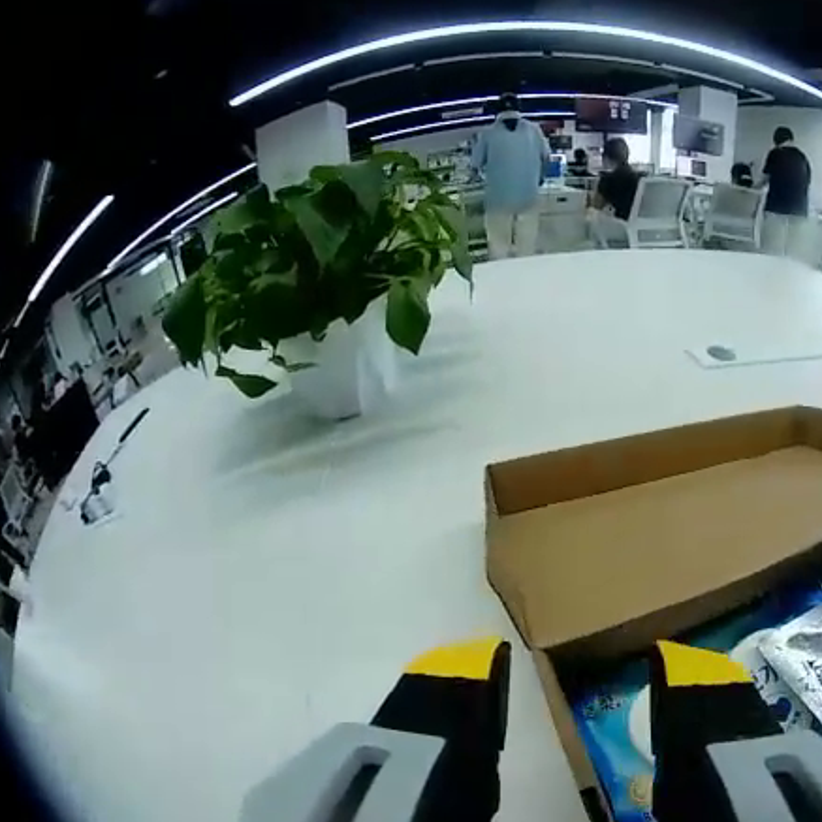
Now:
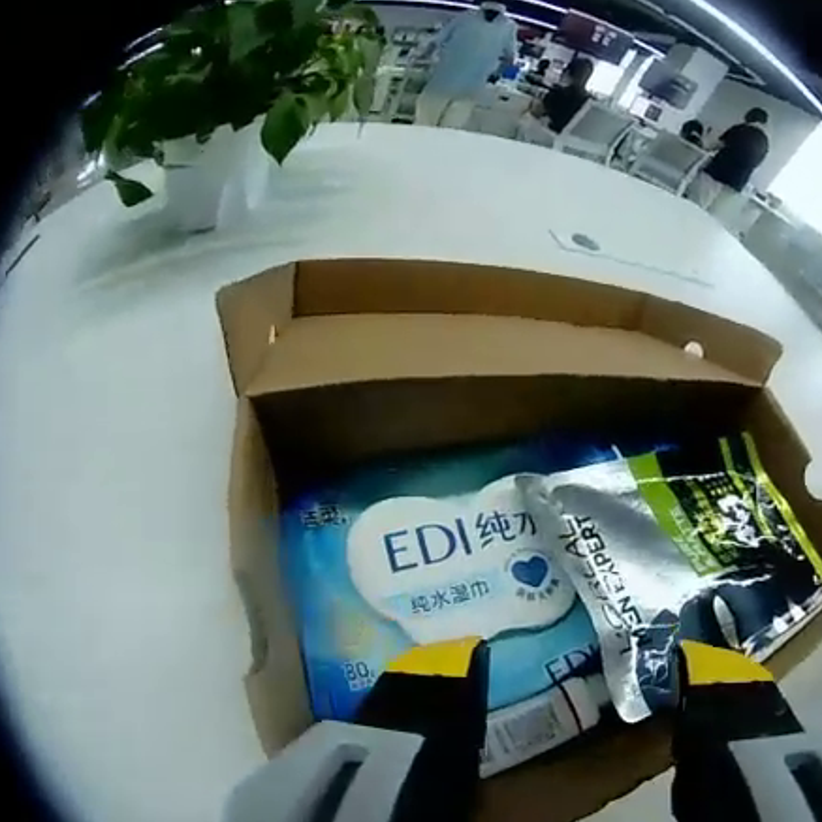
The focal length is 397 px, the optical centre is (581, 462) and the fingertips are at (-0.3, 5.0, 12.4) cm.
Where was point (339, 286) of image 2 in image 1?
[532, 482]
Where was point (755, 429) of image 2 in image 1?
out of view
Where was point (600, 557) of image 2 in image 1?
out of view
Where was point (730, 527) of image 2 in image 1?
out of view
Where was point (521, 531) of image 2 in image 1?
[767, 681]
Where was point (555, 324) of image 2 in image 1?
[735, 465]
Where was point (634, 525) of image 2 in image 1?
out of view
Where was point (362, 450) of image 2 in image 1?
[624, 648]
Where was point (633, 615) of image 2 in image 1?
out of view
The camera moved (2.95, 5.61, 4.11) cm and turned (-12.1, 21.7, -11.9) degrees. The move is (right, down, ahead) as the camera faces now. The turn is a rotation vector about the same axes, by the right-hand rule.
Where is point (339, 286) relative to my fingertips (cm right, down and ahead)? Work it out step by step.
Match in image 1: (532, 482)
Lens distortion: too large to triangulate
Depth by eye ≈ 21.0 cm
Right of the camera ≈ -16.2 cm
Down from the camera ≈ -11.7 cm
From the fingertips = (right, down, depth) - fingertips = (-16.2, -11.7, 21.0) - (-0.3, 5.0, 12.4) = (-15.9, -16.7, 8.6) cm
Between the fingers? no
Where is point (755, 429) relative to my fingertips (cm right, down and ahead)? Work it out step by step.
Match in image 1: out of view, so can't triangulate
Depth by eye ≈ 25.5 cm
Right of the camera ≈ 12.0 cm
Down from the camera ≈ -2.2 cm
From the fingertips = (right, down, depth) - fingertips = (12.0, -2.2, 25.5) - (-0.3, 5.0, 12.4) = (12.3, -7.2, 13.1) cm
Between the fingers? no
